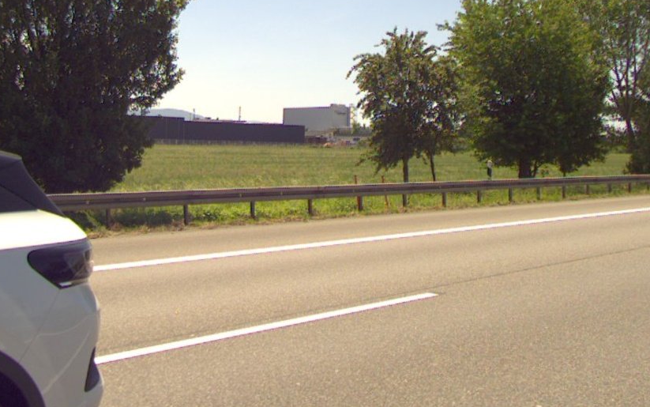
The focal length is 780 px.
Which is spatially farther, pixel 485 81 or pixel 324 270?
pixel 485 81

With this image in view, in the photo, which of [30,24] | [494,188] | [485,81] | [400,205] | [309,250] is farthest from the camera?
[485,81]

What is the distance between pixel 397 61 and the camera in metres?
33.2

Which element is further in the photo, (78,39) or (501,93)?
(501,93)

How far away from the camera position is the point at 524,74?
37711 millimetres

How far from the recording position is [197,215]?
19093mm

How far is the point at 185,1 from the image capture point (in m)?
21.2

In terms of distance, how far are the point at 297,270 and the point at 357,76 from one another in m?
25.6

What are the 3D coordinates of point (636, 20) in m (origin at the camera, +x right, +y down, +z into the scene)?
(17.76, -10.28, 48.36)

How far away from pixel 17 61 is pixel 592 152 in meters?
32.7

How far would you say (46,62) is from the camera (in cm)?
1799

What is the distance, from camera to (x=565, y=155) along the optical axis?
44.9 metres

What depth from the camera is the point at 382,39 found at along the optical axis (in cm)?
3350

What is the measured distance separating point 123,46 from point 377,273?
40.1ft

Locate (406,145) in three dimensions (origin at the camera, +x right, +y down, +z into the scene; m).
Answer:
(3.26, -2.32, 33.55)

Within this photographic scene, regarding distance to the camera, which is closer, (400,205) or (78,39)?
(78,39)

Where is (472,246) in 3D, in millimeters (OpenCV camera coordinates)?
(2264, 636, 12997)

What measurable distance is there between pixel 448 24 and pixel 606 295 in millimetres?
33700

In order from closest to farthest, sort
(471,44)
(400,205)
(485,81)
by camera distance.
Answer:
(400,205) → (471,44) → (485,81)

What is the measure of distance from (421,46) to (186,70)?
15075 millimetres

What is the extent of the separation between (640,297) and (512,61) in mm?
30364

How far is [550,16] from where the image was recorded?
3709 cm

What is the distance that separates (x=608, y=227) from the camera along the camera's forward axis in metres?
16.9
